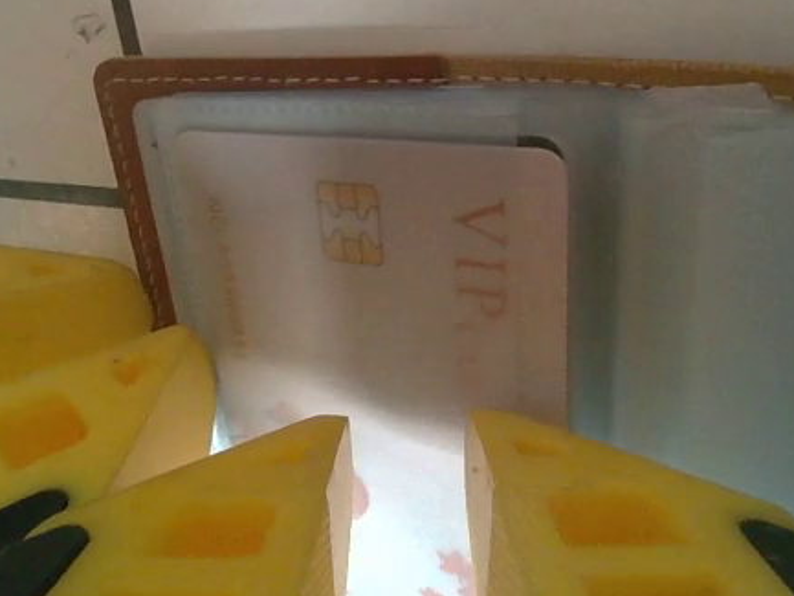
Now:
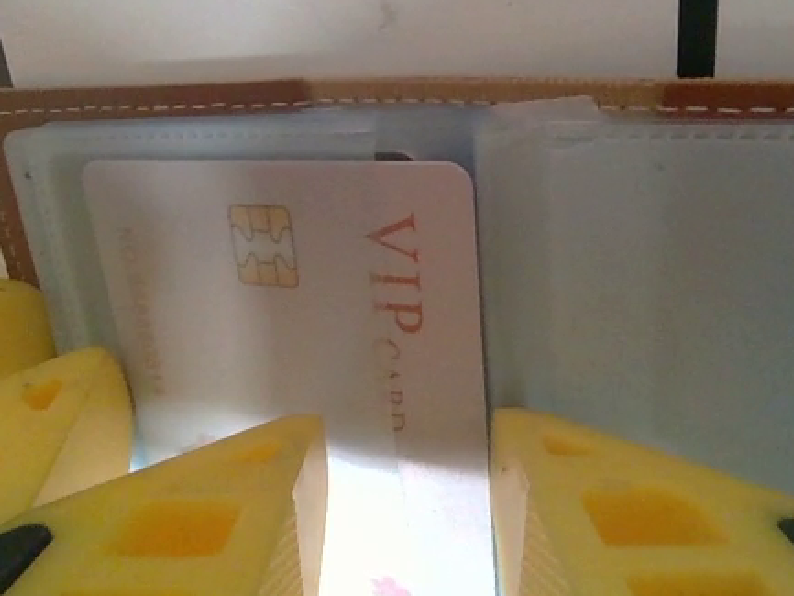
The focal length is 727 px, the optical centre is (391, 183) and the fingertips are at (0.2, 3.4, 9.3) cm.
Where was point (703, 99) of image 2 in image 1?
out of view
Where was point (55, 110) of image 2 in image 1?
[186, 80]
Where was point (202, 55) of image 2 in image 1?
[330, 25]
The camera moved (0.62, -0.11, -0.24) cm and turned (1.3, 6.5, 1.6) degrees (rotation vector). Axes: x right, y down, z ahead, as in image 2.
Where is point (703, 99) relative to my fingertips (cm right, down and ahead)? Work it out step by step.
Match in image 1: out of view, so can't triangulate
Estimated depth ≈ 8.0 cm
Right of the camera = (x − centre x) × depth ÷ focal length = (703 − 391) × 8.0 ÷ 727 = 3.4 cm
Down from the camera = (y − centre y) × depth ÷ focal length = (99 − 183) × 8.0 ÷ 727 = -0.9 cm
Offset = (right, down, depth) − fingertips = (3.4, -0.9, 8.0) − (0.2, 3.4, 9.3) = (3.2, -4.3, -1.3) cm
Would closing now pinch that exact spot? no
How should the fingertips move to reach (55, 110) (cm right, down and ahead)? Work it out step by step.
Match in image 1: (186, 80)
Lens distortion: small
Corrected for the turn = (186, 80) rotated by (-1.3, -6.5, -1.6) degrees = (92, 100)
Shift in x = 92 − 55 = 37 px
Pixels from centre = 92 − 391 = -299 px
Depth = (focal length × move right − pixels from centre × move ahead) ÷ shift = (727 × 0.62 − (-299) × (-0.24)) ÷ 37 = (450.74 − 71.76) ÷ 37 = 378.98 ÷ 37 = 10.2 cm
Right of the camera = (x − centre x) × depth ÷ focal length = (55 − 391) × 10.2 ÷ 727 = -4.7 cm
Down from the camera = (y − centre y) × depth ÷ focal length = (110 − 183) × 10.2 ÷ 727 = -1.0 cm
Offset = (right, down, depth) − fingertips = (-4.7, -1.0, 10.2) − (0.2, 3.4, 9.3) = (-4.9, -4.4, 0.9) cm
Would closing now pinch that exact spot? no
